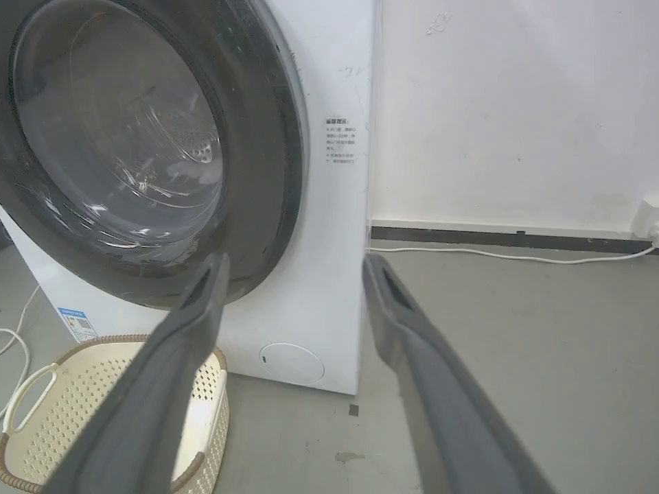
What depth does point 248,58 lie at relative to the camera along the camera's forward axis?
27.3 cm

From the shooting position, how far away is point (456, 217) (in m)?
0.96

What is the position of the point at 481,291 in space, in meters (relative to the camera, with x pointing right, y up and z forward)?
(0.359, -0.108, 0.853)

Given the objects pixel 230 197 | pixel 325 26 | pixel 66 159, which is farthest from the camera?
pixel 66 159

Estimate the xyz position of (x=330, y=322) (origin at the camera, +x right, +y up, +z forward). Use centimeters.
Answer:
(0.0, -11.1, 49.8)

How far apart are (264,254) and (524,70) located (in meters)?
0.74

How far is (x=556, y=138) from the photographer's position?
826mm

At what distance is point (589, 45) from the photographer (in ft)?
2.38

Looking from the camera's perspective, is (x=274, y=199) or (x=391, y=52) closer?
(x=274, y=199)

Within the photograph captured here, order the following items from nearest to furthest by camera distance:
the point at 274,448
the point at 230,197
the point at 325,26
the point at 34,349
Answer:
the point at 325,26 < the point at 230,197 < the point at 274,448 < the point at 34,349

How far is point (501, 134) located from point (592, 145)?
0.20m

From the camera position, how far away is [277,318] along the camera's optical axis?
0.51m

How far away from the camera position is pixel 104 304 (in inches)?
22.45

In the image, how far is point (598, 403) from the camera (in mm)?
619

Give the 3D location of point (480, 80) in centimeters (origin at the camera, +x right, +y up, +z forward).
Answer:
(33.3, 37.0, 78.2)

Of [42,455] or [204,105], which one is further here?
[42,455]

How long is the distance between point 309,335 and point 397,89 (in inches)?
24.24

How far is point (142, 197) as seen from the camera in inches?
18.29

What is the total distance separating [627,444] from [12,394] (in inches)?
44.25

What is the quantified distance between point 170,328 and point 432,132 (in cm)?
88.1

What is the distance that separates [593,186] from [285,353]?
847 mm

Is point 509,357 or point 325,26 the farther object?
point 509,357

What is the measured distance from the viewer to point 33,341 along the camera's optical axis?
71.5cm
